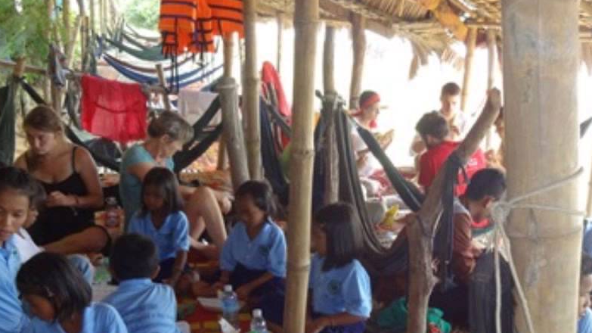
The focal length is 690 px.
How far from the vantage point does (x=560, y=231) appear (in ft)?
3.44

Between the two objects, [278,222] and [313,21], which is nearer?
[313,21]

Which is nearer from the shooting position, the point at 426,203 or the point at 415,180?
the point at 426,203

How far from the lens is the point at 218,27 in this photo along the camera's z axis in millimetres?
5554

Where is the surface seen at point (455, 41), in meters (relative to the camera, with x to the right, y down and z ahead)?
(2.26, -1.75, 9.79)

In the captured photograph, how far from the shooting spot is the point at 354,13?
8.78 m

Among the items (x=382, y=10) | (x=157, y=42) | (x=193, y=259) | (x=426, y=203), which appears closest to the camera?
(x=426, y=203)

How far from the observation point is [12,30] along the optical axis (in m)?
11.2

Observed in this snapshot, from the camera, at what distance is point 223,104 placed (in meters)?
5.53

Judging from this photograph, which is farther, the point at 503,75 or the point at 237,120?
the point at 237,120

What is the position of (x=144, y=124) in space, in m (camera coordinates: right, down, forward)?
(-1.75, -0.47, 8.42)

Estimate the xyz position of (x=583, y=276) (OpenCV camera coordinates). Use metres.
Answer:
(1.21, 0.46, 2.76)

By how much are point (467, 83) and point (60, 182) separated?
5.62 m

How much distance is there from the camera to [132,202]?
4856mm

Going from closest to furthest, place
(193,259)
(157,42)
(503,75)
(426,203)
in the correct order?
(503,75) < (426,203) < (193,259) < (157,42)

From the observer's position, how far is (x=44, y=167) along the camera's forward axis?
4586mm

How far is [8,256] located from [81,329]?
0.62m

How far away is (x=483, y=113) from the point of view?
2.33 meters

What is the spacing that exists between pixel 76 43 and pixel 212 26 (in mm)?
7795

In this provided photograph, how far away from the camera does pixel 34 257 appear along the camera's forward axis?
2.53m

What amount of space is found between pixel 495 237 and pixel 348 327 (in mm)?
2515

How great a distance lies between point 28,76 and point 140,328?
8.78 m

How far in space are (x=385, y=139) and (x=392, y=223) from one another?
115 inches
